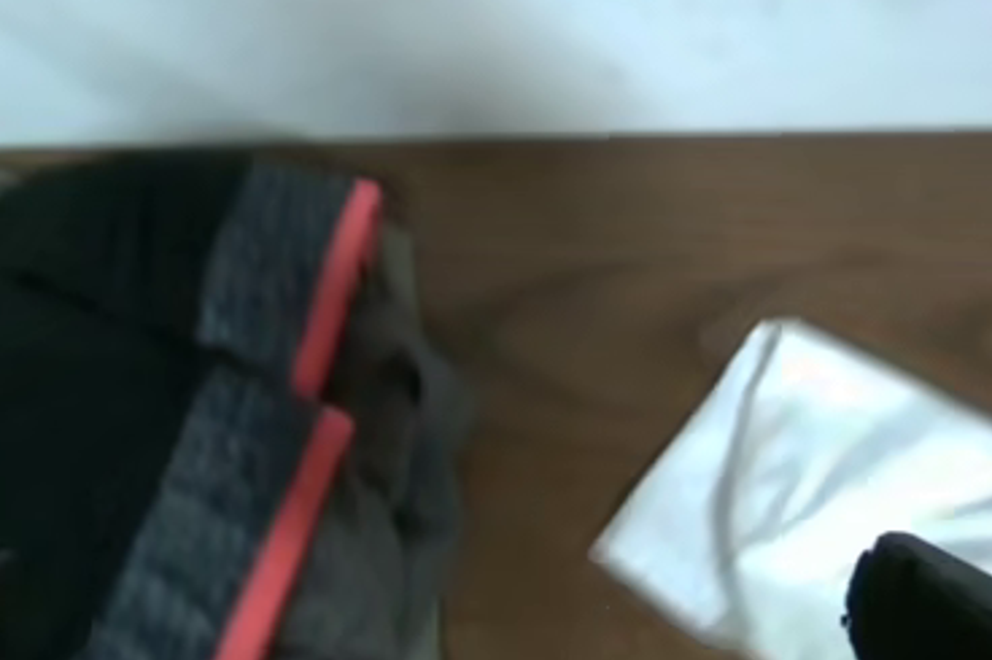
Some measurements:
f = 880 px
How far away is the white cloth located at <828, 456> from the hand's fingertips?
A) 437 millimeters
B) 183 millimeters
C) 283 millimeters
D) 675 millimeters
C) 283 millimeters
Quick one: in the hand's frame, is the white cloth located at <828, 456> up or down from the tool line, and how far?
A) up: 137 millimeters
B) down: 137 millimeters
B) down: 137 millimeters
